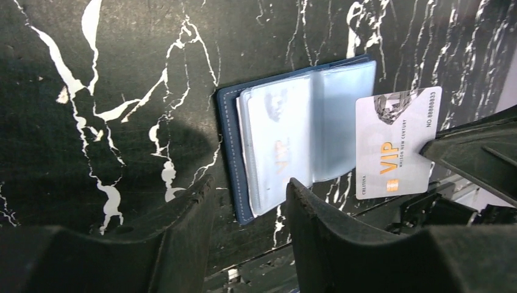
(1) Which image direction, left or right, takes a centred tool toward the pale credit card at (397, 115)?
Solution: right
(2) A person stands across from the camera looking straight at it. To that person, is the wallet on the right or left side of the pale credit card at (397, 115)?
Solution: right
